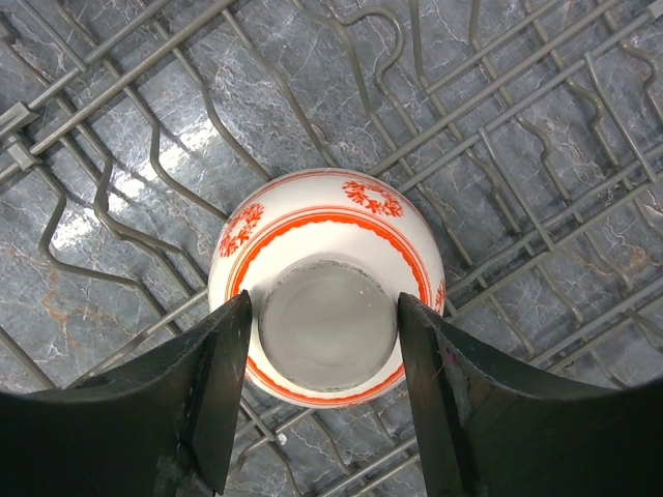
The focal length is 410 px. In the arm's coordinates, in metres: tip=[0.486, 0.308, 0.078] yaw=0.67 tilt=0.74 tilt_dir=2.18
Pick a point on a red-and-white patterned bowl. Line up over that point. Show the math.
Red-and-white patterned bowl: pixel (325, 245)
Where the gripper would land: (324, 305)
Gap right in the image ≈ 0.001 m
Gap up in the image ≈ 0.022 m
Image right, in the arm's axes = (cos(yaw), sin(yaw)) = (cos(0.67), sin(0.67)) = (0.784, 0.621)
Image up, in the arm's axes = (-sin(yaw), cos(yaw)) = (-0.621, 0.784)
Move = gap right × image right + gap up × image up = 0.001 × (0.784, 0.621) + 0.022 × (-0.621, 0.784) = (-0.013, 0.018) m
New position = tip + move = (0.486, 0.308) + (-0.013, 0.018) = (0.473, 0.326) m
Distance to move = √((-0.013)² + 0.018²) = 0.022 m
Already lined up (within 0.02 m)? 0.022 ≥ 0.02, so no
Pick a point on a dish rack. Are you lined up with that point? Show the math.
Dish rack: pixel (512, 114)
Where the gripper would land: (324, 305)
Gap right in the image ≈ 0.095 m
Gap up in the image ≈ 0.079 m
Image right, in the arm's axes = (cos(yaw), sin(yaw)) = (cos(0.67), sin(0.67)) = (0.784, 0.621)
Image up, in the arm's axes = (-sin(yaw), cos(yaw)) = (-0.621, 0.784)
Move = gap right × image right + gap up × image up = 0.095 × (0.784, 0.621) + 0.079 × (-0.621, 0.784) = (0.025, 0.121) m
New position = tip + move = (0.486, 0.308) + (0.025, 0.121) = (0.511, 0.429) m
Distance to move = √(0.025² + 0.121²) = 0.124 m
Lined up (within 0.02 m)? 0.124 ≥ 0.02, so no
